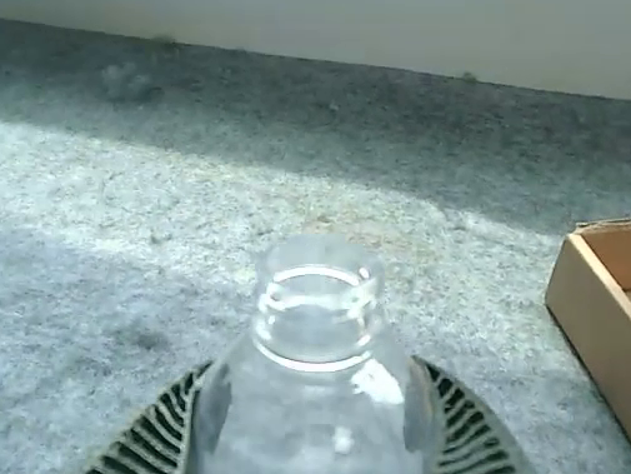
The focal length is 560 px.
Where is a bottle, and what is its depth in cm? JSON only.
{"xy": [316, 432], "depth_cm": 9.6}
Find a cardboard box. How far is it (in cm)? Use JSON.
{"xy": [619, 267], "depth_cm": 25.8}
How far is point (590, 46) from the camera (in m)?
0.389
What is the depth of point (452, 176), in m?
0.339
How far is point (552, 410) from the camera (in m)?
0.226
